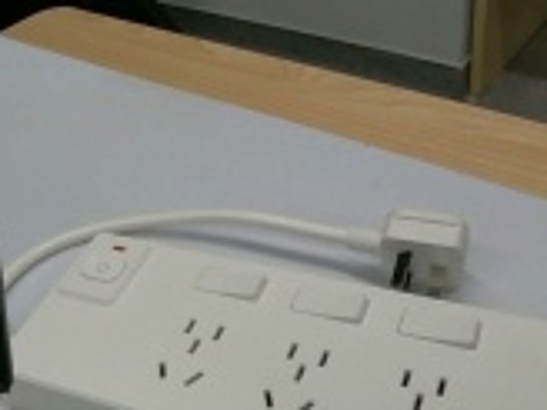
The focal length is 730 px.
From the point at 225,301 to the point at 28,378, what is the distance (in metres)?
0.082

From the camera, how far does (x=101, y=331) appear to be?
294 mm

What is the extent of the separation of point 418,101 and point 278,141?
116mm

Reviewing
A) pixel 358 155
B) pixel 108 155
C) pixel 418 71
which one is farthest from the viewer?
pixel 418 71

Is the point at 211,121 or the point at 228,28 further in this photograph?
the point at 228,28

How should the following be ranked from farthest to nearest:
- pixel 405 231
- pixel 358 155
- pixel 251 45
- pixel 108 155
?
pixel 251 45 > pixel 108 155 > pixel 358 155 > pixel 405 231

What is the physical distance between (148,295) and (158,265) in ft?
0.060

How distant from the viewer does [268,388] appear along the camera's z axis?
10.38 inches

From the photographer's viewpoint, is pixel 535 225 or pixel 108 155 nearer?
pixel 535 225

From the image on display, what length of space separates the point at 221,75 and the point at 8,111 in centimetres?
15.6

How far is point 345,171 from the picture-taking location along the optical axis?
401mm

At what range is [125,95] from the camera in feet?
1.629

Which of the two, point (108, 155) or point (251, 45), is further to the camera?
point (251, 45)

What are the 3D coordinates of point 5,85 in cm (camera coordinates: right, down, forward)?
(-19.7, -8.8, 52.8)

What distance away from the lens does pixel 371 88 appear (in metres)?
0.510

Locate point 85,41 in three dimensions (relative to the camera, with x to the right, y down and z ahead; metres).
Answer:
(-0.161, -0.140, 0.618)

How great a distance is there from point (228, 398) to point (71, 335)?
75 mm

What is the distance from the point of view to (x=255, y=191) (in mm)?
396

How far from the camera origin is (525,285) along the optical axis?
32.3cm

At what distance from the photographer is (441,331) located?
274 millimetres

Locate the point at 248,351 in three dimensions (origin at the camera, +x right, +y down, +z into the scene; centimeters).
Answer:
(-1.0, 5.6, 27.7)

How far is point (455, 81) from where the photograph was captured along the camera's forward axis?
1576 millimetres

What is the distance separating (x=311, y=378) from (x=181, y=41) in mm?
399
